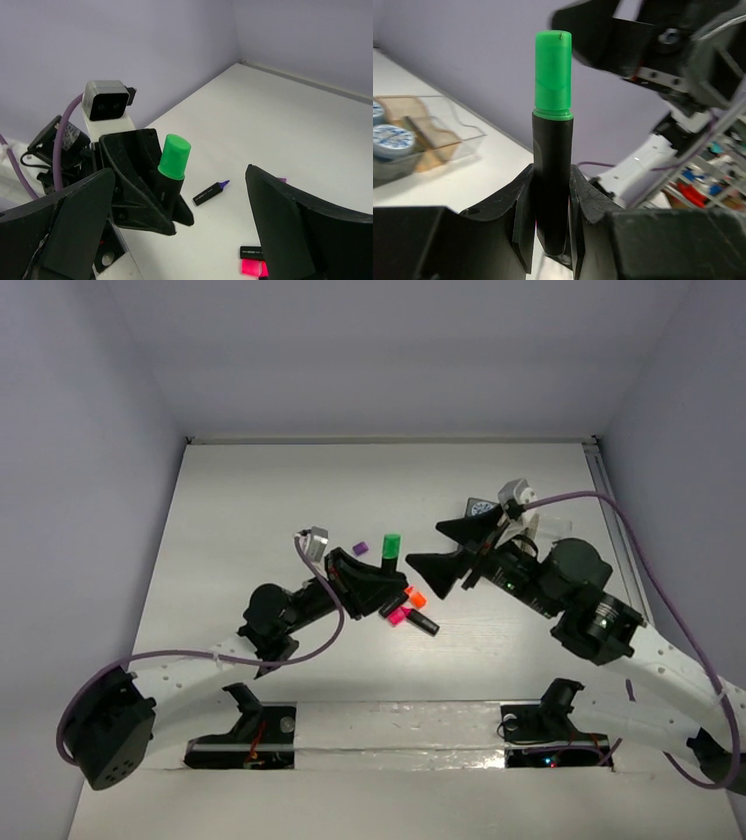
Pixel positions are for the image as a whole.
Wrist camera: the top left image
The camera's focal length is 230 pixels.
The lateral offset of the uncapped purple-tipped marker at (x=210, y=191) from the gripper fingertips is 6 centimetres to the right.
